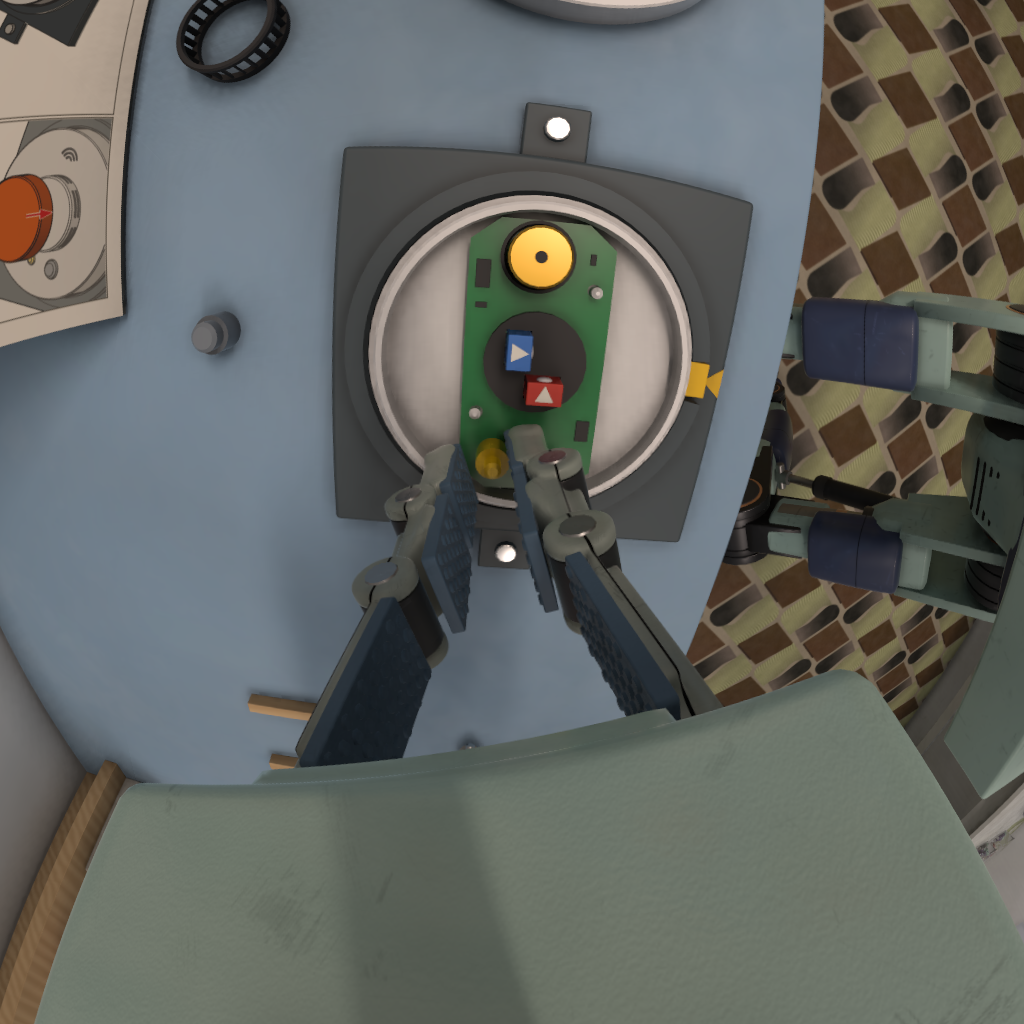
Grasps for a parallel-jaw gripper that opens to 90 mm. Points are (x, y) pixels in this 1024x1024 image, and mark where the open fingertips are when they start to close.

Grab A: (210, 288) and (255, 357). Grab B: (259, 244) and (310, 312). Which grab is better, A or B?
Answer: A

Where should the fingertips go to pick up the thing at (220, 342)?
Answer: [[211, 288], [236, 374]]

